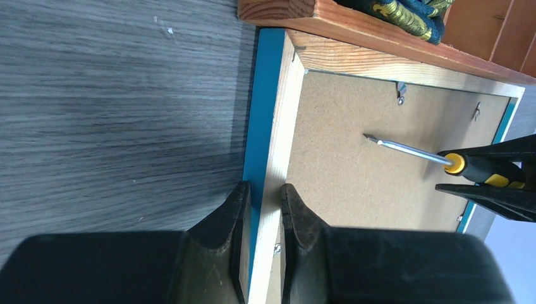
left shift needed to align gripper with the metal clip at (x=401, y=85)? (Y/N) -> N
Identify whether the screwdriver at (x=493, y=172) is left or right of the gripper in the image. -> I'm going with right.
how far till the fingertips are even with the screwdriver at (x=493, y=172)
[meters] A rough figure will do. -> The screwdriver at (x=493, y=172) is 0.07 meters ahead.
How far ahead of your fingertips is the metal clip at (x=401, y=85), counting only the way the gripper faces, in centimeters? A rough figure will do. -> 8 centimeters.
